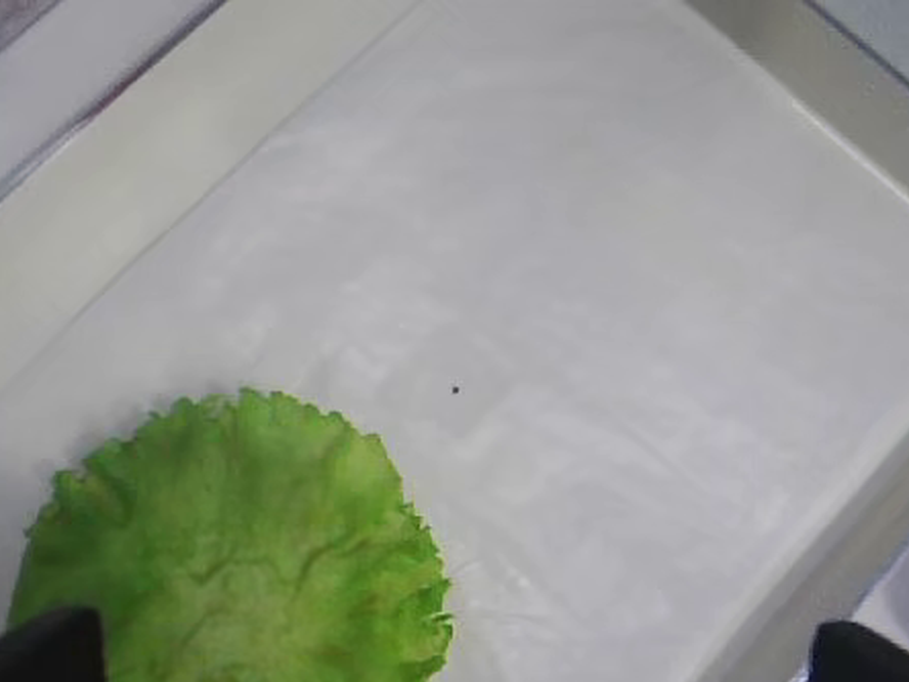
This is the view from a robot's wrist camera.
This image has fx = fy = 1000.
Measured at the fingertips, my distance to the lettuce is 6.3 inches.
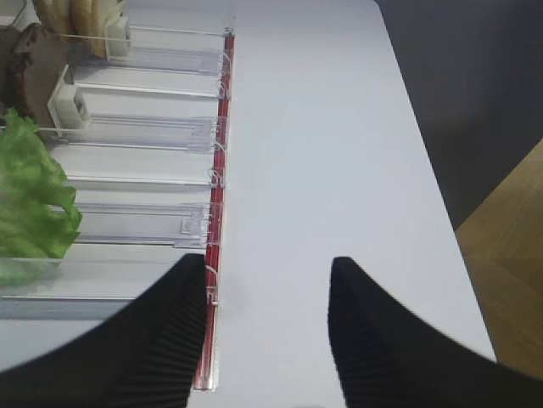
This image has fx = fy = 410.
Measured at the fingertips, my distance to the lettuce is 8.1 inches.
